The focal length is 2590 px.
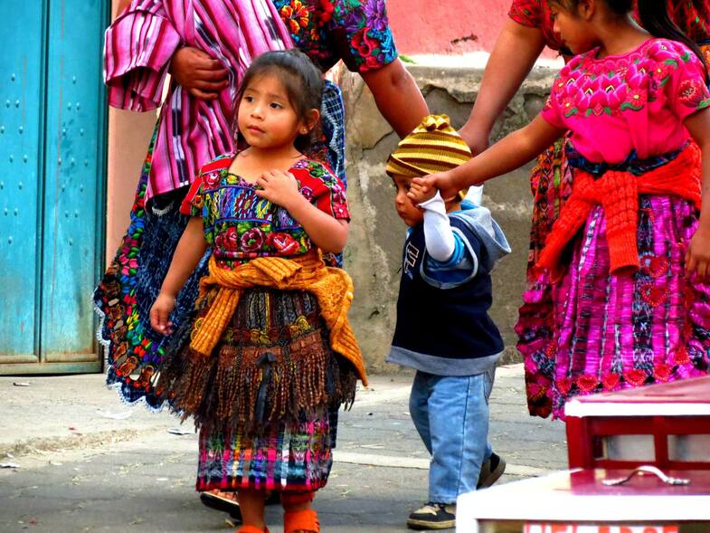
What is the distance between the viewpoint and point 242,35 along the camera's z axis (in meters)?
7.57

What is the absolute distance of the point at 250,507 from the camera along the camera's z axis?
693 cm

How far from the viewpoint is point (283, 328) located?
6.84m

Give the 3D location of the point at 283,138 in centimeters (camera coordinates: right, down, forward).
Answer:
(-19, -35, 702)

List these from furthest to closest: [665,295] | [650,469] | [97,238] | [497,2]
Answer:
[497,2]
[97,238]
[665,295]
[650,469]

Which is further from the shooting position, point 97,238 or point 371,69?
point 97,238

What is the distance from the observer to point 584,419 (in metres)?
3.95

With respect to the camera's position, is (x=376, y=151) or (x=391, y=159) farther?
(x=376, y=151)

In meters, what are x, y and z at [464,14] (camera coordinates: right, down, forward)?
(0.71, -1.63, 16.72)

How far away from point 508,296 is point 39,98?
3.14m

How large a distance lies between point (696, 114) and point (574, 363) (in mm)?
795

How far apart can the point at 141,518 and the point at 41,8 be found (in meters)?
6.55

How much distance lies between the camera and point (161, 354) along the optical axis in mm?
7922

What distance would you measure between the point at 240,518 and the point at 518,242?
7895 millimetres

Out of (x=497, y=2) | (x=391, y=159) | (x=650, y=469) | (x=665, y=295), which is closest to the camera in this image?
(x=650, y=469)

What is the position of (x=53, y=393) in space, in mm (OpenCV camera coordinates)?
(-1467, 617, 12633)

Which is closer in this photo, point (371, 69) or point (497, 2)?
point (371, 69)

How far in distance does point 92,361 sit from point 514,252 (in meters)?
2.72

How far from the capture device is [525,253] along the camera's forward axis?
15.4m

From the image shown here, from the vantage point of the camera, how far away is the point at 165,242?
7980 millimetres

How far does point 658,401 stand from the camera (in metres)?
3.80

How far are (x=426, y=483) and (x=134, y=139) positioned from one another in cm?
592

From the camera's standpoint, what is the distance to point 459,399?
25.4 feet
